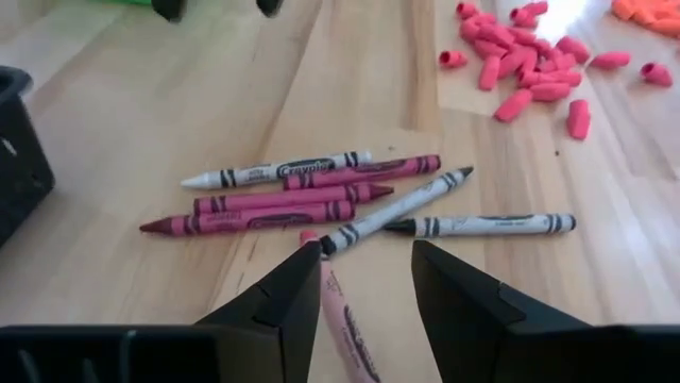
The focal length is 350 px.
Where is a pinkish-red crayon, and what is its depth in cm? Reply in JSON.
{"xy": [419, 165], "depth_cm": 17.5}
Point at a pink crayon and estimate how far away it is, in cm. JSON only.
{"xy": [359, 193], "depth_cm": 16.2}
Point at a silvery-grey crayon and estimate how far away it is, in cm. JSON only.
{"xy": [223, 179], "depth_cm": 16.0}
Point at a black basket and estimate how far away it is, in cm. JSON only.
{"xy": [27, 177], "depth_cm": 13.6}
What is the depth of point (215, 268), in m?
0.141
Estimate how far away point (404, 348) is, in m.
0.128
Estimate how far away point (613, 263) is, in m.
0.158
